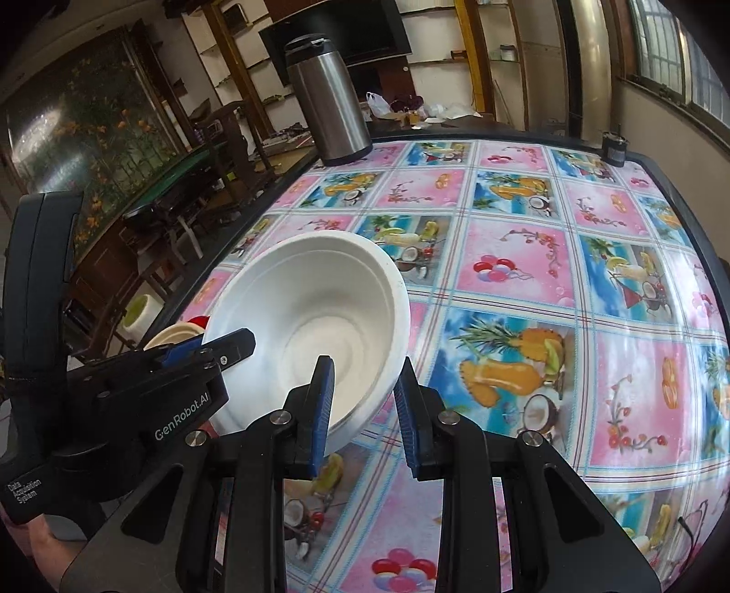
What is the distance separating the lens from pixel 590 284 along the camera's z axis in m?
0.222

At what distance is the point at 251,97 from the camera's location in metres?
2.183

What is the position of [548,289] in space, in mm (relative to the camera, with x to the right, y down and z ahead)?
(185, -9, 236)

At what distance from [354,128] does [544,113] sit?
6.400 feet

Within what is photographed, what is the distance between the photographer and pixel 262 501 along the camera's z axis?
0.155ft

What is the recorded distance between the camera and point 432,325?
0.252m

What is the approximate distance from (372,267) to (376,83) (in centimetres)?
248.6

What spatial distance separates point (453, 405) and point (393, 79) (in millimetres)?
2469

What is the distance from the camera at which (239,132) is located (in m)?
1.193

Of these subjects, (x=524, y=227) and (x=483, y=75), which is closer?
(x=524, y=227)

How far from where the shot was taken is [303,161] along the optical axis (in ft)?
2.150

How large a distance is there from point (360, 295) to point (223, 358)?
0.085 meters

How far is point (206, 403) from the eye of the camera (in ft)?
0.324

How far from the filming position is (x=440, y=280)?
28.3cm

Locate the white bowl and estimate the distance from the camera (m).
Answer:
(320, 319), 0.179 m

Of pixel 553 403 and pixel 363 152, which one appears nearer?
pixel 553 403

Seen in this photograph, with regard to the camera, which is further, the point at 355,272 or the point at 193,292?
the point at 193,292

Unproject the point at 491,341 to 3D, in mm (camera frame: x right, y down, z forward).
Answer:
(112, 37, 224)
